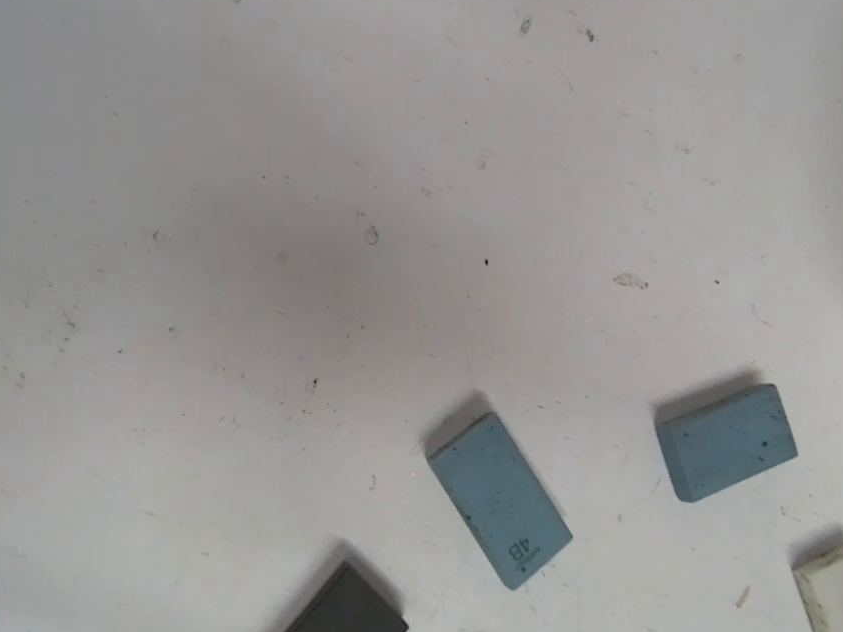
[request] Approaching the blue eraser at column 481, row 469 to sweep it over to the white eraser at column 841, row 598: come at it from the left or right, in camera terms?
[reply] left
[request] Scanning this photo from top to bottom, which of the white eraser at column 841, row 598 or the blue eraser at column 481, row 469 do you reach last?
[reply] the white eraser
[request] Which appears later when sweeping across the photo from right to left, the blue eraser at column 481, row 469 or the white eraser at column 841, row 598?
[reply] the blue eraser
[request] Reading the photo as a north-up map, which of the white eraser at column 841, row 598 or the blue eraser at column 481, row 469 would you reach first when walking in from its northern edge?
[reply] the blue eraser
